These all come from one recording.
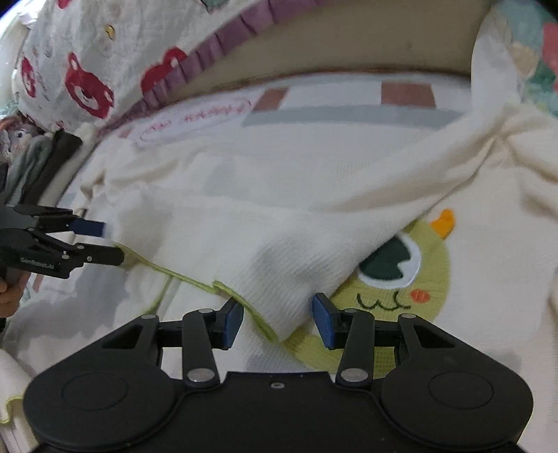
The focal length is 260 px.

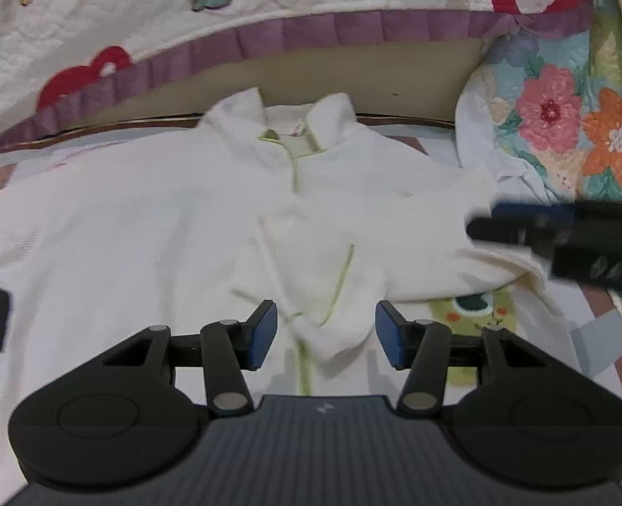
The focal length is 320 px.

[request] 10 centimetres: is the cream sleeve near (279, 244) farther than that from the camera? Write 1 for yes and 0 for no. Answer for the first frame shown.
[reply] 1
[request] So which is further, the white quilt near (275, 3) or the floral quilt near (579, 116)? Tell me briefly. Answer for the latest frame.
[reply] Probably the floral quilt.
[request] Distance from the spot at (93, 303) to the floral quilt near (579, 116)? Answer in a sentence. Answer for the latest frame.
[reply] They're about 73.7 centimetres apart.
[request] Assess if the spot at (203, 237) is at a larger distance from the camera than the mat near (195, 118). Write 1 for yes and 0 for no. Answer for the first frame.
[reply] 0
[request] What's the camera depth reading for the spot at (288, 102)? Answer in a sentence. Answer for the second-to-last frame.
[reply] The spot at (288, 102) sits about 32.0 centimetres away.
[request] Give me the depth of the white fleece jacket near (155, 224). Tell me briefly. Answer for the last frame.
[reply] 28.6 centimetres from the camera.
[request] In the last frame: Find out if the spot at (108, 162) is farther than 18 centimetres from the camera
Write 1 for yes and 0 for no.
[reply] 1
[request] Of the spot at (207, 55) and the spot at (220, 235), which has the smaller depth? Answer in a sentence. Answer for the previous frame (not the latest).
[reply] The spot at (220, 235) is closer to the camera.
